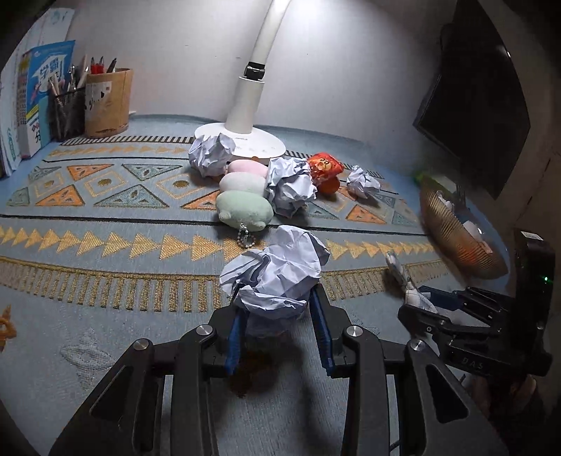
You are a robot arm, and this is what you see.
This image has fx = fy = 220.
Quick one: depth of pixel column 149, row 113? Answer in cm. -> Around 33.0 centimetres.
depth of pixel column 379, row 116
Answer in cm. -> It's about 44.8 centimetres away.
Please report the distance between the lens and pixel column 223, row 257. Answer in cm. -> 17.1 centimetres, roughly.
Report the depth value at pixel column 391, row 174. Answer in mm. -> About 530 millimetres from the camera.
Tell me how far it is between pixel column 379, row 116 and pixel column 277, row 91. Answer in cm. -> Approximately 27.1 centimetres.
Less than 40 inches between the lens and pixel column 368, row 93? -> Yep.
